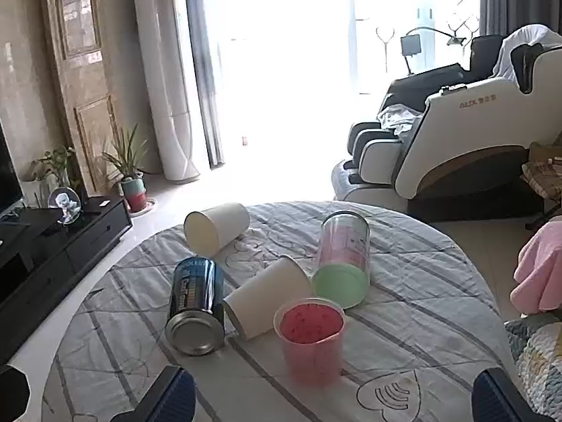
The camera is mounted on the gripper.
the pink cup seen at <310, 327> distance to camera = 409 millimeters
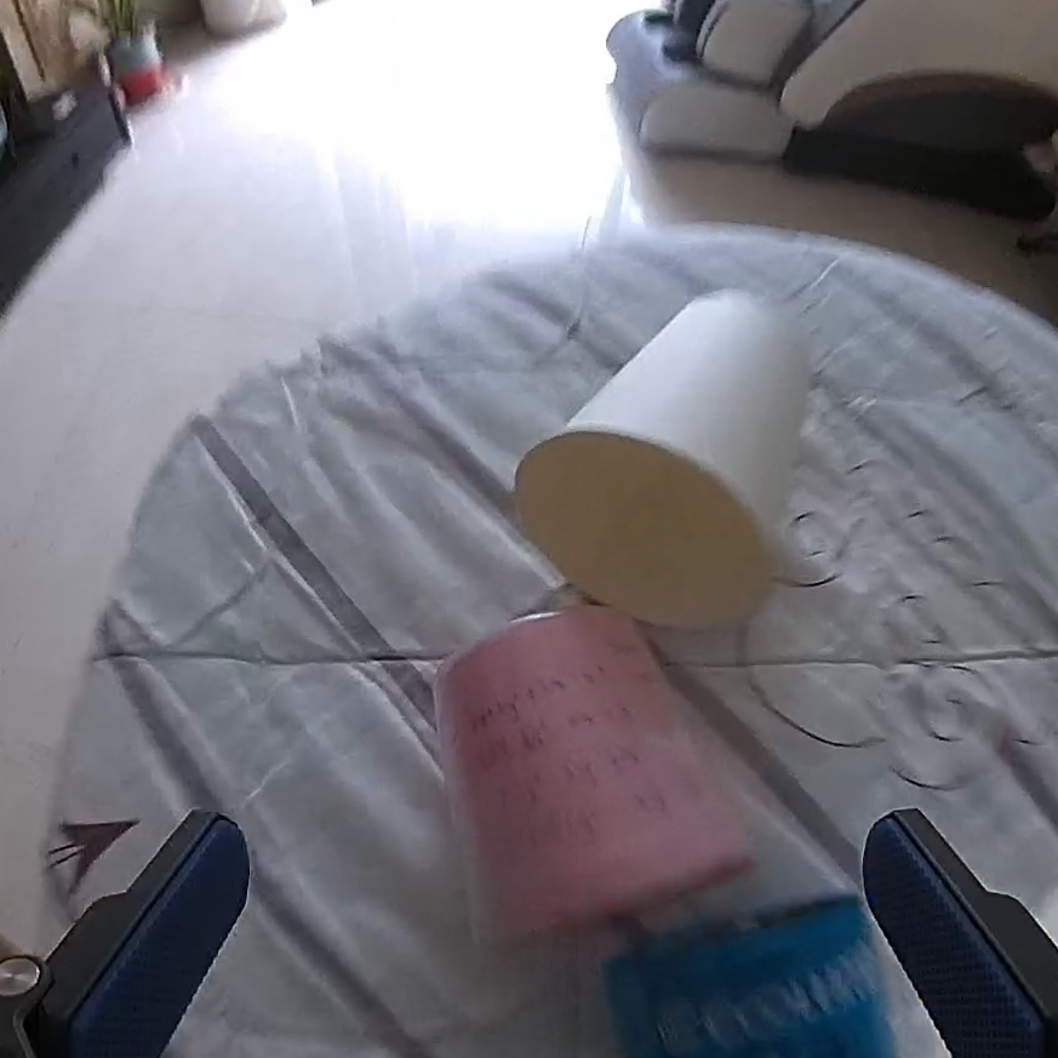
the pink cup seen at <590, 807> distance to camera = 152 millimeters
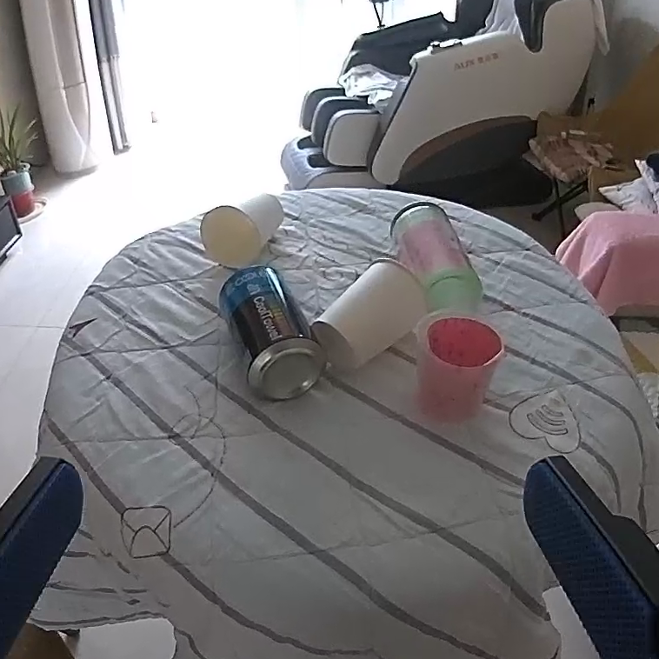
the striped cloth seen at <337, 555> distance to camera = 317 millimeters
